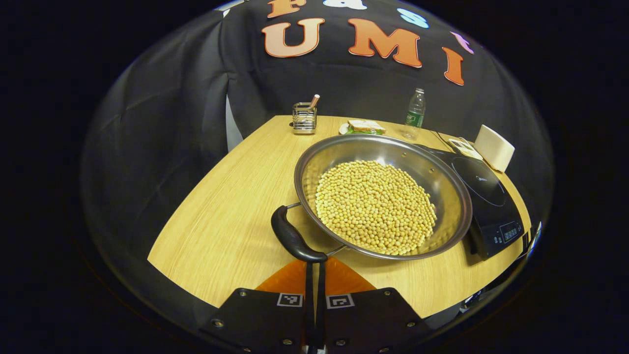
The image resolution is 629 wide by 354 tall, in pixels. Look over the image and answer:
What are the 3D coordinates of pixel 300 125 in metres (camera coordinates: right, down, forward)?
(-0.048, -0.196, 0.466)

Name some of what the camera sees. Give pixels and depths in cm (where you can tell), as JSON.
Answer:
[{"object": "pot", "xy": [383, 194], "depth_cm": 24.9}, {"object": "induction cooktop", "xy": [484, 201]}]

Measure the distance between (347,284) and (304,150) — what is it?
374mm

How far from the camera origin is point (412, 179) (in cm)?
27.6

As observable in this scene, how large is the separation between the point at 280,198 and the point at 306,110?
32.9 cm

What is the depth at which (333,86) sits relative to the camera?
0.60 metres

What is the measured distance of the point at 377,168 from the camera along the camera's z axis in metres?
0.30

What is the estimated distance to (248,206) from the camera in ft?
0.81

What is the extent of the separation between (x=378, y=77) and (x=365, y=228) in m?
0.70

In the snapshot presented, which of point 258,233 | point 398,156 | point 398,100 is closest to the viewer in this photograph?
point 258,233

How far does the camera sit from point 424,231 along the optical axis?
0.600 feet

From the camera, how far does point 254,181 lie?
304mm

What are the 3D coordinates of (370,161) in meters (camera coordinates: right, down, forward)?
(0.114, -0.046, 0.314)

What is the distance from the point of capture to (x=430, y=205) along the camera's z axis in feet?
0.73

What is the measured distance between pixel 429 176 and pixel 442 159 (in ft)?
0.36

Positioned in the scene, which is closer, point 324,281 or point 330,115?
point 324,281

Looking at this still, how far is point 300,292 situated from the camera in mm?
76

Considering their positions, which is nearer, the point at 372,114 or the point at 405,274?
the point at 405,274
